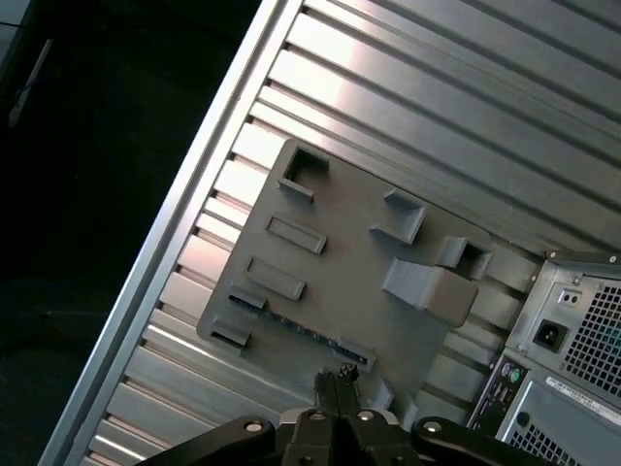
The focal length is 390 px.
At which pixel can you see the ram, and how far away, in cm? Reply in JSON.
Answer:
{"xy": [302, 329], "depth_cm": 35.2}

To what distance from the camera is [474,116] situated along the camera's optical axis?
1.221 feet

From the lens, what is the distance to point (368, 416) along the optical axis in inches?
4.67

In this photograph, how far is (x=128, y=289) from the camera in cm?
36.8

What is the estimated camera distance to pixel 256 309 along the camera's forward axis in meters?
0.34

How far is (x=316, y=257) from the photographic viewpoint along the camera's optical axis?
0.36 metres

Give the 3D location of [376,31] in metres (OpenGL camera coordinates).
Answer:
(0.066, 0.202, -0.373)

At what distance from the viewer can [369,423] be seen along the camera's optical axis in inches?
4.40

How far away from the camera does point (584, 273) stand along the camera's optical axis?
32.8cm

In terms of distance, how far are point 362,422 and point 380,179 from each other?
0.29 m

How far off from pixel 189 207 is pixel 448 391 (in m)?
0.31

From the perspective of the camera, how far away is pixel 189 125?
1171 mm

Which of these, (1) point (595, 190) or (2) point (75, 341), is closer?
(1) point (595, 190)

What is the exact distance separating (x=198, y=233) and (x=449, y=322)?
249mm

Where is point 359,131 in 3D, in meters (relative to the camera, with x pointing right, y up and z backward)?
(0.049, 0.103, -0.372)

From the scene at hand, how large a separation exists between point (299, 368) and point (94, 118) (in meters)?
1.15

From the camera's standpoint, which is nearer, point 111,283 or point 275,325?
point 275,325
